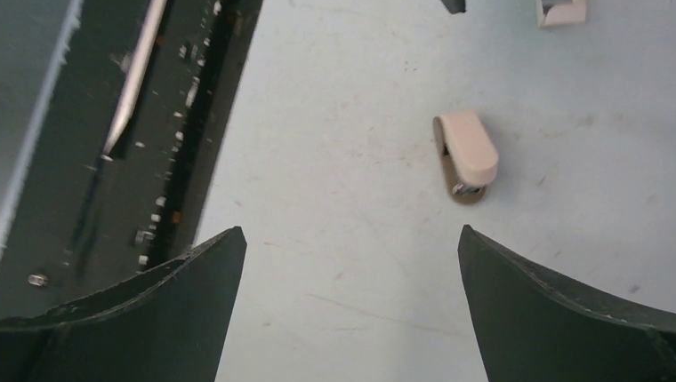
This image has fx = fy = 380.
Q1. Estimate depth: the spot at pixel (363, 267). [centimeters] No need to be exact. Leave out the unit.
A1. 28

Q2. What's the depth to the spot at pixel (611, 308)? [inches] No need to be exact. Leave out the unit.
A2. 3

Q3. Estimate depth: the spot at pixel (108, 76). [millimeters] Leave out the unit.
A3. 320

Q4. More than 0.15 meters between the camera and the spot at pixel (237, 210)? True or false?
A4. true

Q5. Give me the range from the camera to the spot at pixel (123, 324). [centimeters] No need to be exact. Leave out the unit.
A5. 7

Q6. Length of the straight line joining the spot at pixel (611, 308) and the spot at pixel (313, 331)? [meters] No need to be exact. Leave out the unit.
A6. 0.23

